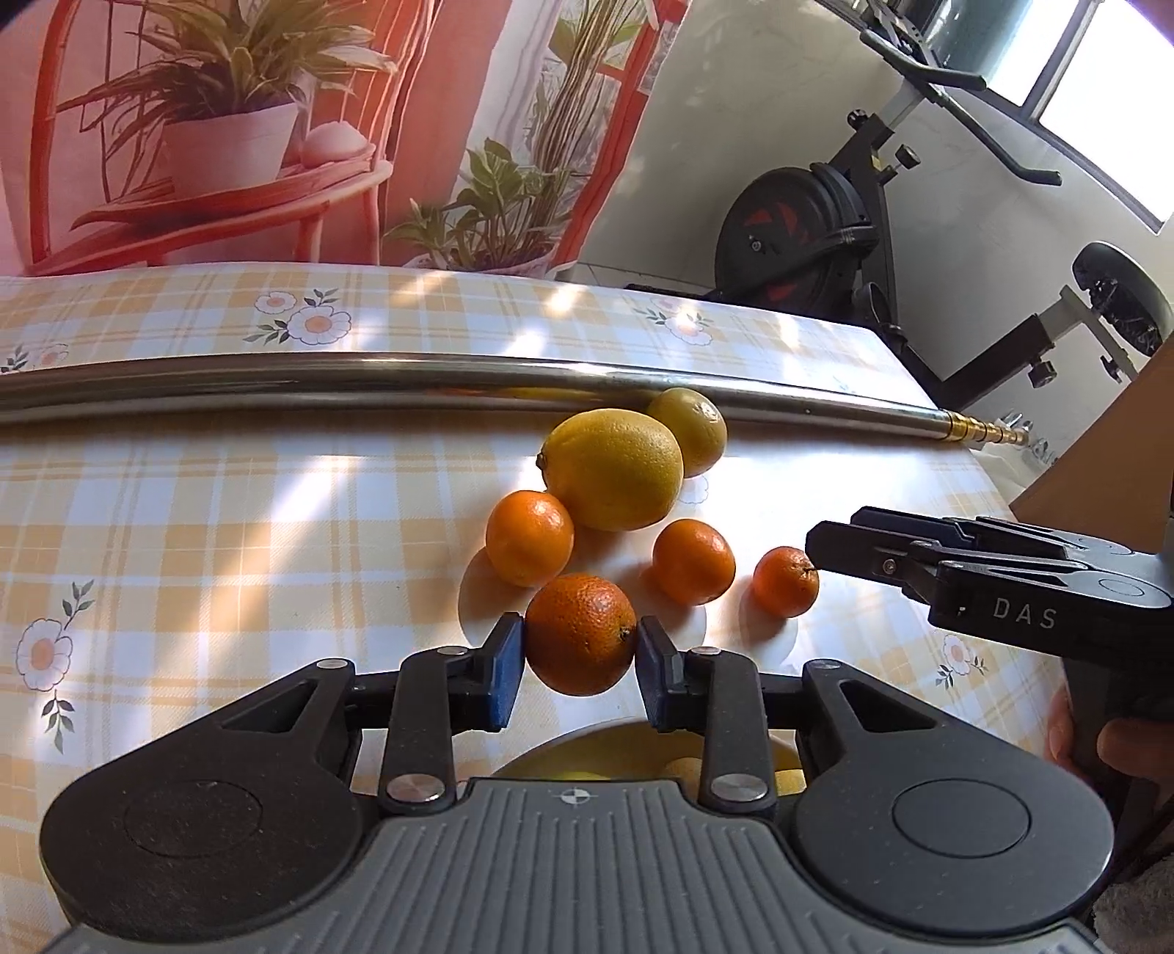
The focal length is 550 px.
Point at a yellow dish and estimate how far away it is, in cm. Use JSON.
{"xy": [587, 752], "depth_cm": 16.7}
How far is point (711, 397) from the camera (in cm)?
32.0
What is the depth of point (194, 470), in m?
0.21
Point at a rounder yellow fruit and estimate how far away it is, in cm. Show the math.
Pixel: (693, 429)
Endpoints: (668, 389), (714, 464)
Apparent span = sqrt((714 - 668)^2 + (464 - 389)^2) = 88 px
Physical span: about 4.6 cm
Distance = focal length * physical span / apparent span = 550 * 4.6 / 88 = 28.8 cm
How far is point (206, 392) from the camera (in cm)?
21.1
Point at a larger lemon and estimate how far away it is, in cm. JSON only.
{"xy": [613, 470], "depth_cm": 22.9}
